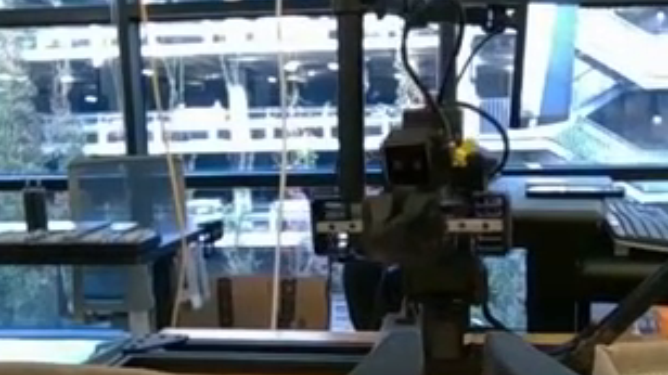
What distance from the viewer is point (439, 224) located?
60.6 cm

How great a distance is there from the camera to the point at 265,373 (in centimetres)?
81.9

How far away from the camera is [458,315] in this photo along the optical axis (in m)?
0.747

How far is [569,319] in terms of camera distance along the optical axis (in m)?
1.096

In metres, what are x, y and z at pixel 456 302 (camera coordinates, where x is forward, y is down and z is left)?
(0.746, 0.124, -0.133)

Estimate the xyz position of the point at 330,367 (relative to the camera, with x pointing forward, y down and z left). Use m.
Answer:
(0.804, 0.209, 0.003)

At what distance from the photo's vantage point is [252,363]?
32.82 inches

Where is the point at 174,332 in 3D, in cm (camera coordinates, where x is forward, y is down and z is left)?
(98.1, 20.4, 22.1)

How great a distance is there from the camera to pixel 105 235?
234.5cm

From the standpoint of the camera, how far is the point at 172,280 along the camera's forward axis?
2570mm

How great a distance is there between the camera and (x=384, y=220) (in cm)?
60.6

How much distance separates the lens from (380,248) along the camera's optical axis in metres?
0.623
